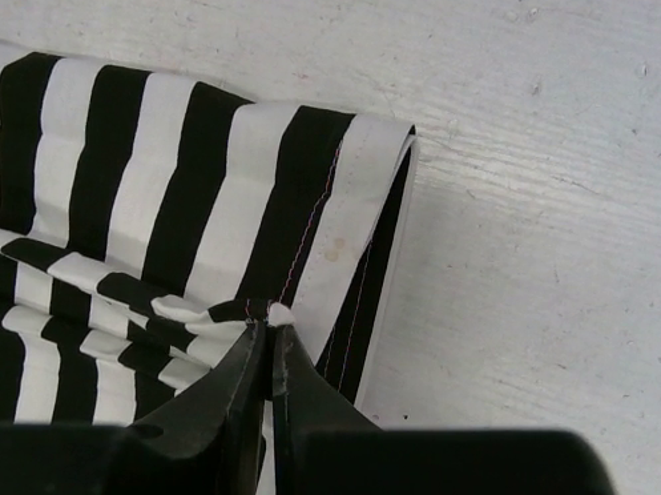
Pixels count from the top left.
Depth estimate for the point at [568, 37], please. I'd estimate 171 mm.
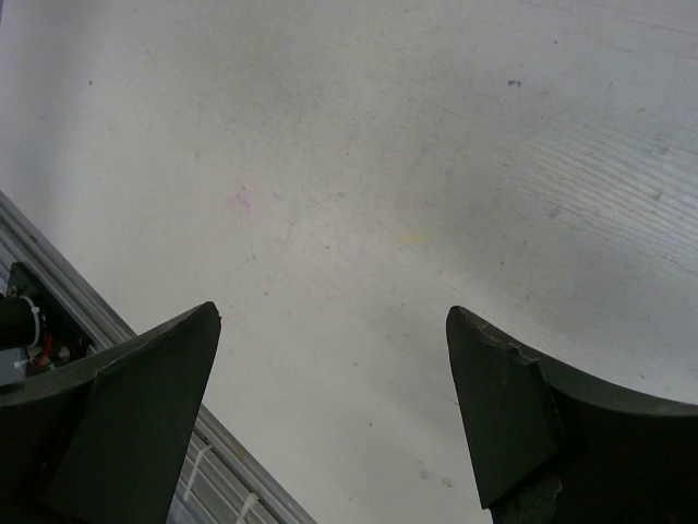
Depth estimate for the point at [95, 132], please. I'd estimate 471 mm.
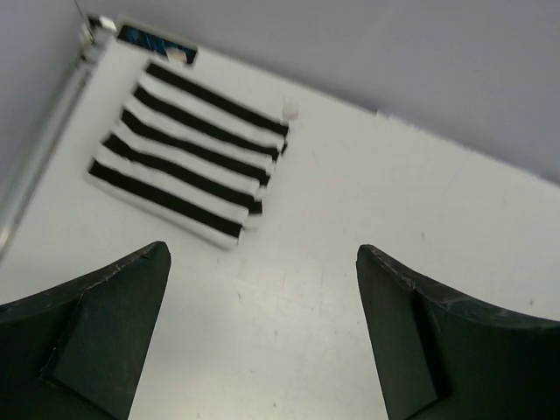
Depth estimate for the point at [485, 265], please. I'd estimate 521 mm.
